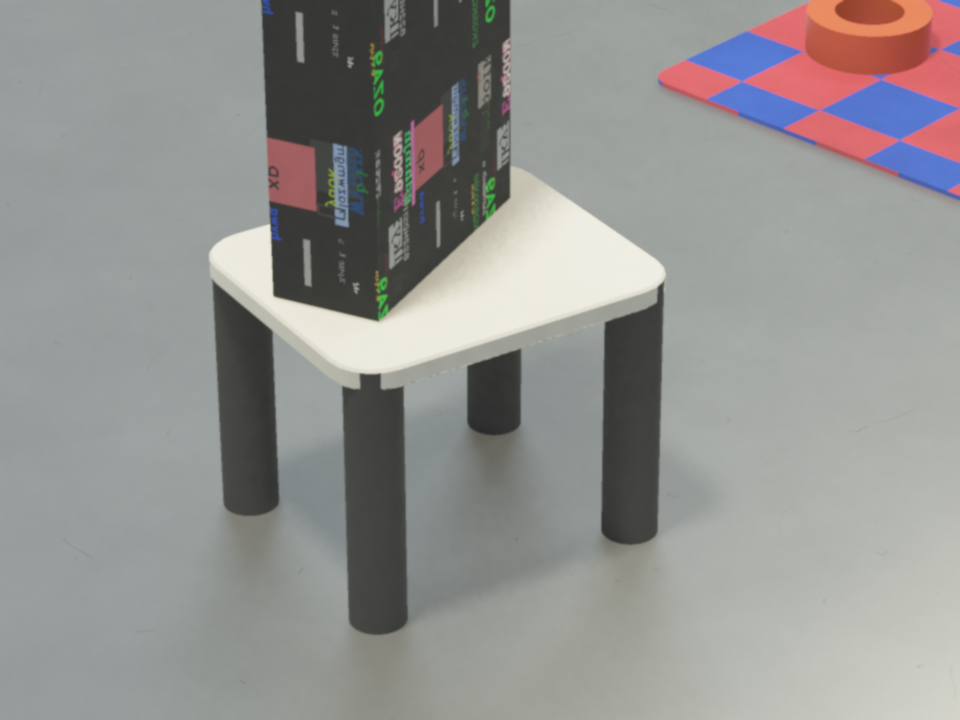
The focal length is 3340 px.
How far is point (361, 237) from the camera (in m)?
1.090
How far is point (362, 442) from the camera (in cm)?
108.9
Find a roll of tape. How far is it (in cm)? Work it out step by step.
Position in the image: (868, 35)
Edge pixels: (805, 37), (930, 37)
Size in the image = 930 - 805 = 125 px
Physical size ≈ 5.6 cm
Depth = focal length × physical size / size in the image = 3340 × 5.6 / 125 = 149.6 cm
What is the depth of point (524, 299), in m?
1.117
